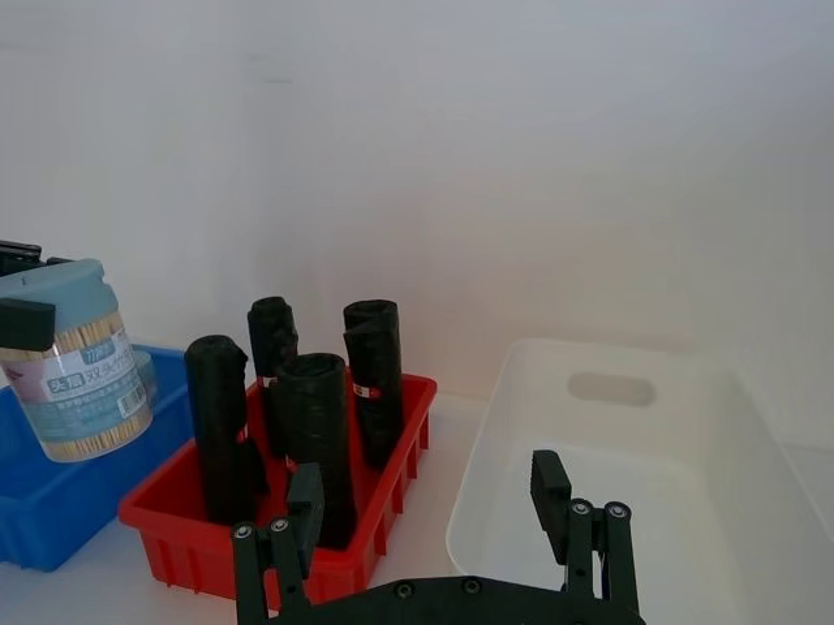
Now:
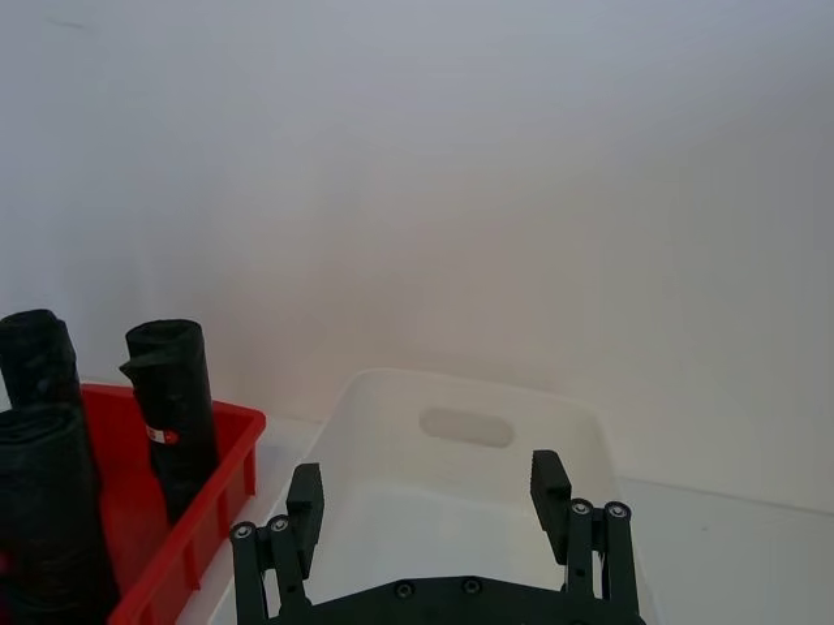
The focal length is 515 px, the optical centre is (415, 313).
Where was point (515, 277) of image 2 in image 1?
[647, 257]
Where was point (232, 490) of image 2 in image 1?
[416, 443]
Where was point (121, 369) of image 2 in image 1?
[344, 336]
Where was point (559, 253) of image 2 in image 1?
[689, 232]
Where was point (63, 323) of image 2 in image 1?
[290, 308]
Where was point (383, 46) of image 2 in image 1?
[527, 69]
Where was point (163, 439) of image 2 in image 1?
[368, 394]
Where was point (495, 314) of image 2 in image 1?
[629, 291]
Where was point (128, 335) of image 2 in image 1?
[344, 311]
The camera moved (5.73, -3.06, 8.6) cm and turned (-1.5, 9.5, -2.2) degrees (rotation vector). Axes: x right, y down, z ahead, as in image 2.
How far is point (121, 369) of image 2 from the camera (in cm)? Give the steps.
In image 1: (344, 336)
Lens distortion: small
Without the rotation = (344, 336) rotated by (1.5, -9.5, 2.2) degrees = (254, 319)
Disparity in x = 254 - 121 = 133 px
Pixels from centre = 254 - 415 = -161 px
Depth = (focal length × move right - pixels from centre × move ahead) / disparity = (515 × 5.73 - (-161) × 8.6) / 133 = (2950.95 - (-1384.6)) / 133 = 4335.55 / 133 = 32.6 cm
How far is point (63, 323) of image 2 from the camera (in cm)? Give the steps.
In image 1: (290, 308)
Lens distortion: small
Without the rotation = (290, 308) rotated by (1.5, -9.5, 2.2) degrees = (195, 287)
Disparity in x = 195 - 63 = 132 px
Pixels from centre = 195 - 415 = -220 px
Depth = (focal length × move right - pixels from centre × move ahead) / disparity = (515 × 5.73 - (-220) × 8.6) / 132 = (2950.95 - (-1892)) / 132 = 4842.95 / 132 = 36.7 cm
